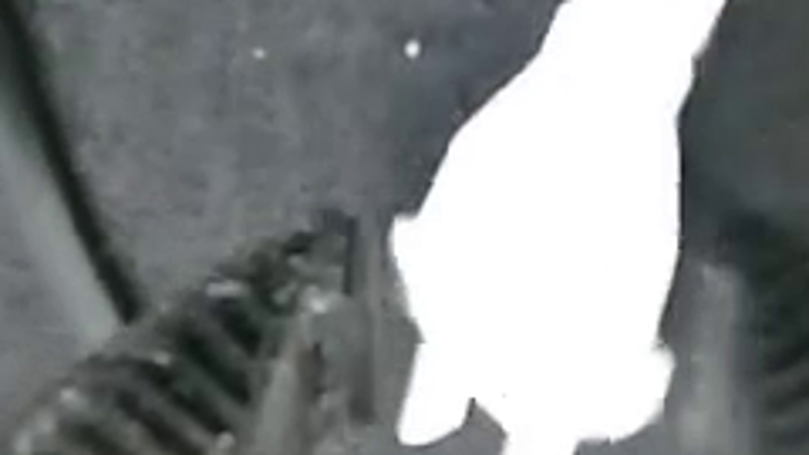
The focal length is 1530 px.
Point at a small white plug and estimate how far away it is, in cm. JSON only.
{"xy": [537, 257], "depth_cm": 11.6}
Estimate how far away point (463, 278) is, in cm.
11.9
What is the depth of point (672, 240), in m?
0.119
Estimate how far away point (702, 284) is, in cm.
11.9
